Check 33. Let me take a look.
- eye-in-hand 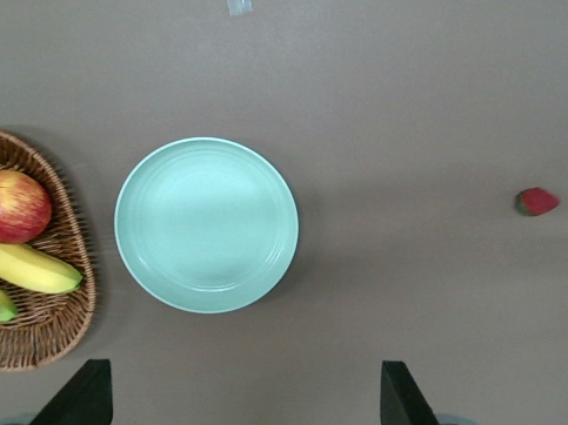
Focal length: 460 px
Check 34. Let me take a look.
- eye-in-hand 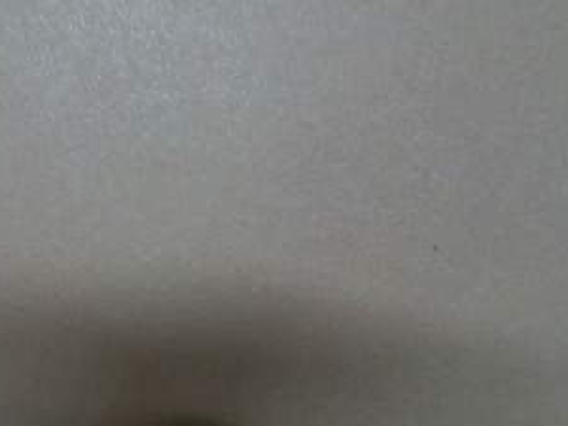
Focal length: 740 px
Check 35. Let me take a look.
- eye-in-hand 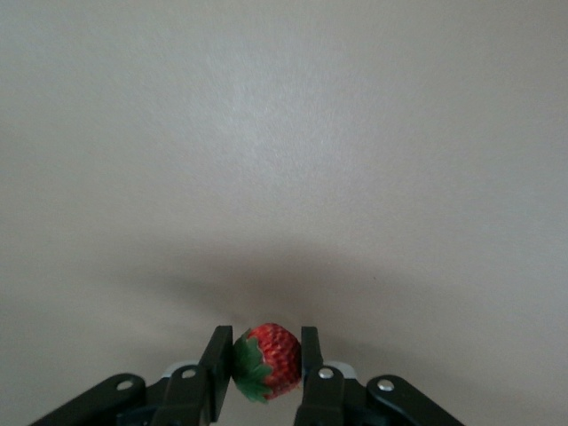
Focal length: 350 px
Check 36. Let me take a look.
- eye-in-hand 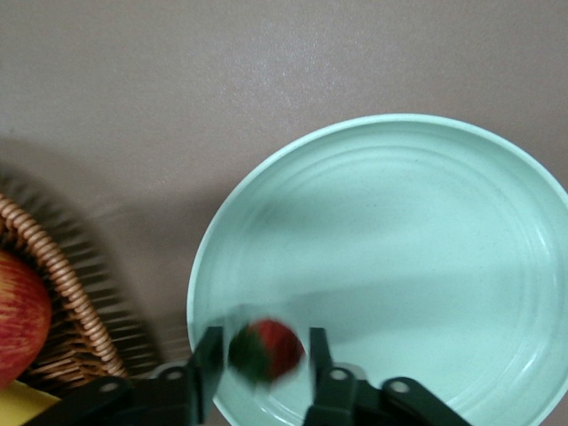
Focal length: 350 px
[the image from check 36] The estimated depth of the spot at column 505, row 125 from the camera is 17.1 centimetres.
